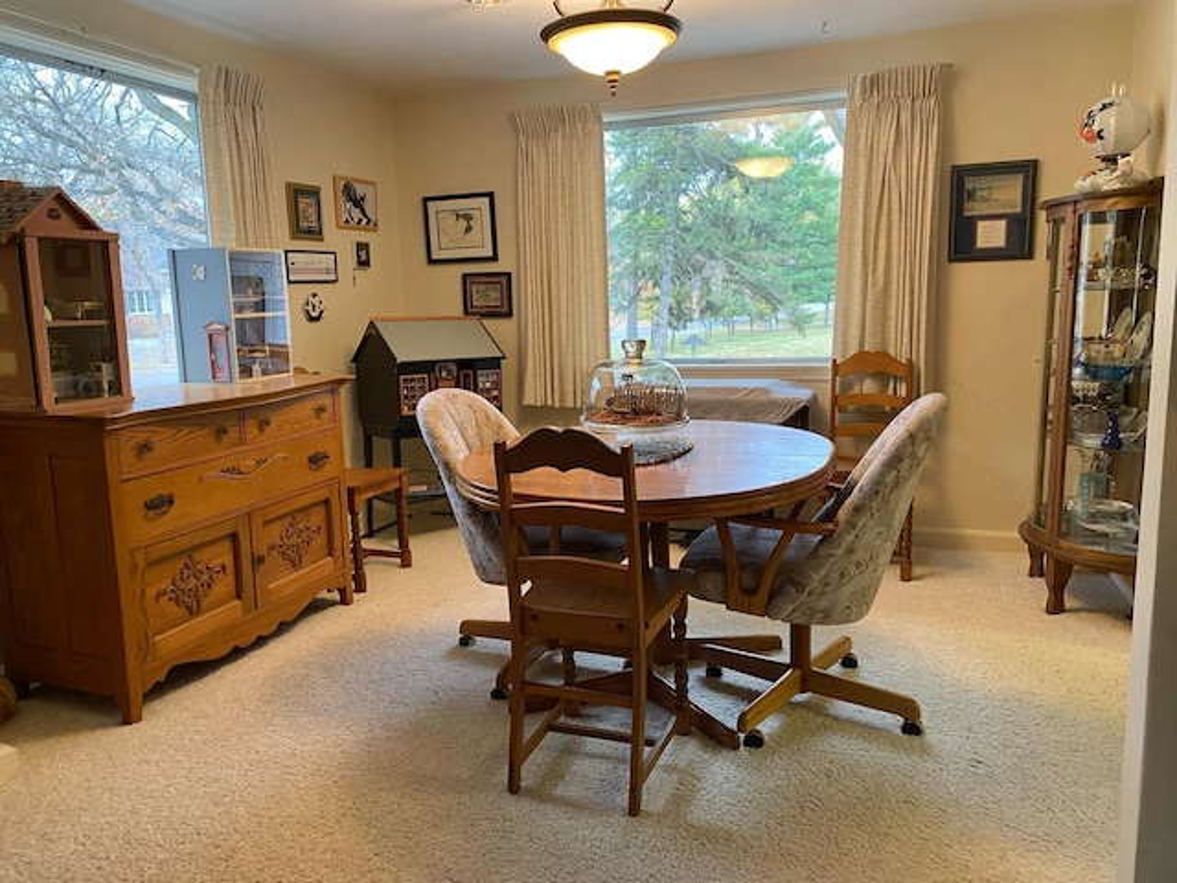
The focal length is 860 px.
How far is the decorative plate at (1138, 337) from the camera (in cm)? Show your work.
Edge pixels: (1145, 312), (1134, 364)
Actual span ≈ 19.1 cm
Span in pixels = √((1145 − 1134)² + (364 − 312)²) = 53 px
Distance from the camera = focal length × actual span ÷ span in pixels = 860 × 19.1 ÷ 53 = 309.9 cm
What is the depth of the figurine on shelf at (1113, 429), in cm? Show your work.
Edge pixels: (1111, 411), (1111, 451)
Actual span ≈ 15.0 cm
Span in pixels = 451 − 411 = 40 px
Distance from the camera = focal length × actual span ÷ span in pixels = 860 × 15.0 ÷ 40 = 322.5 cm
